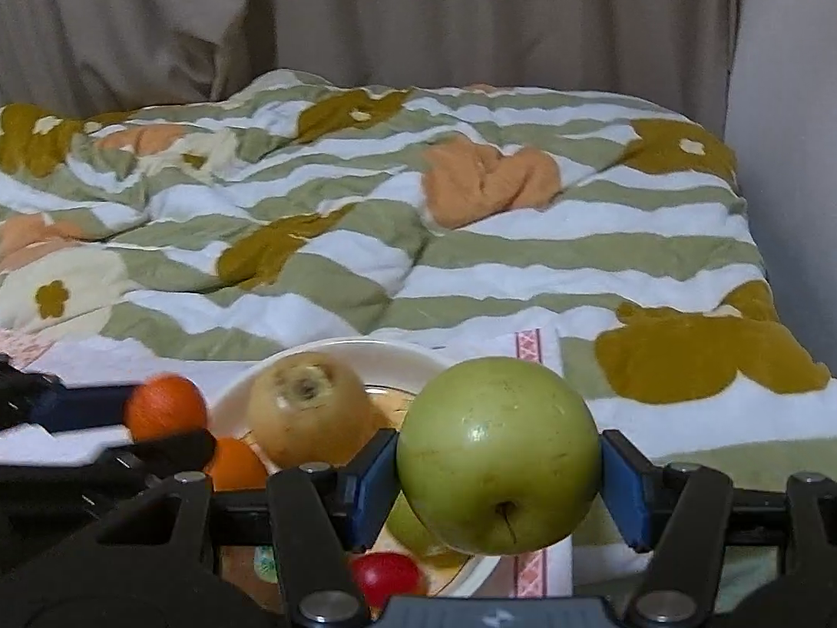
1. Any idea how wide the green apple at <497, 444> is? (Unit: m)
My estimate is 0.047 metres.
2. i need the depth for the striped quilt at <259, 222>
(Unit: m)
Approximately 0.842 metres.
